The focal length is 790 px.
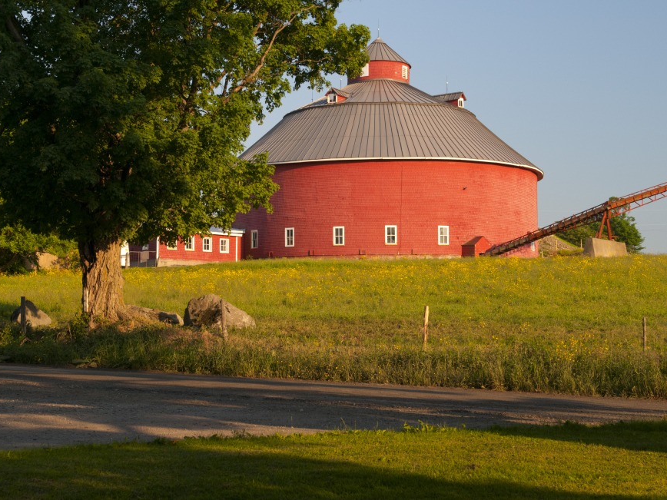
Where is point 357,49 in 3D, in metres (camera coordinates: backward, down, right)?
(-24.41, -6.15, 0.74)

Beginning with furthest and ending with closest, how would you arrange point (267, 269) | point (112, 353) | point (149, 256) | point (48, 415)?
point (149, 256) > point (267, 269) > point (112, 353) > point (48, 415)

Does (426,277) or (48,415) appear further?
(426,277)

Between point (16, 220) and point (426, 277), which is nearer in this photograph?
point (16, 220)

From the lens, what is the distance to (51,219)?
2034cm

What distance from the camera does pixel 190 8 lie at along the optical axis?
2004cm

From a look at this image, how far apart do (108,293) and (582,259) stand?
1075 inches

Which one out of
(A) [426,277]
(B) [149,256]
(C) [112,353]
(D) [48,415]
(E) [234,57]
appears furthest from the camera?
(B) [149,256]

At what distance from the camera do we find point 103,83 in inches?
712

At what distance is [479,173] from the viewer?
5368cm

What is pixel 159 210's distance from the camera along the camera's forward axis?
20.4 metres

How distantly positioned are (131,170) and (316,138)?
35.8 meters

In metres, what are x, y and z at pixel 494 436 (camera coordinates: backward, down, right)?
(-9.50, 2.22, 1.92)

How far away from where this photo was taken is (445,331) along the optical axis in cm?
2384

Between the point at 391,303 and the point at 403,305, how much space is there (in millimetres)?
566

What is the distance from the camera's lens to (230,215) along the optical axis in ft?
72.6

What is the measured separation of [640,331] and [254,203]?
1184 cm

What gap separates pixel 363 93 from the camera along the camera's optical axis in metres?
61.2

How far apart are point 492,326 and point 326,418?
14857 mm

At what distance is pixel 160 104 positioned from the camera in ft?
68.2

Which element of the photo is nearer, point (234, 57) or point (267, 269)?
point (234, 57)

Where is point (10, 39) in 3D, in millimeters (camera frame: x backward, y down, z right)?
(-19358, -5169, -7932)

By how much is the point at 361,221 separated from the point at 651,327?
1174 inches
